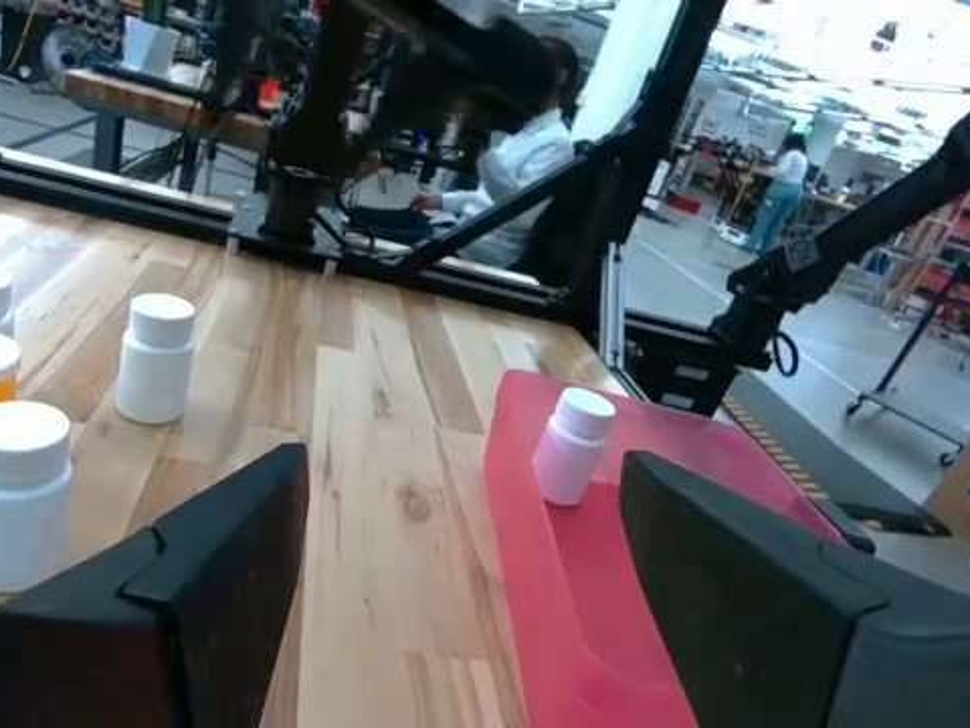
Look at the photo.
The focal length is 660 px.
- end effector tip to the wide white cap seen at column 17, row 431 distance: 22 centimeters
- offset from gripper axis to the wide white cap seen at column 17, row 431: left by 16 centimeters, then down by 5 centimeters
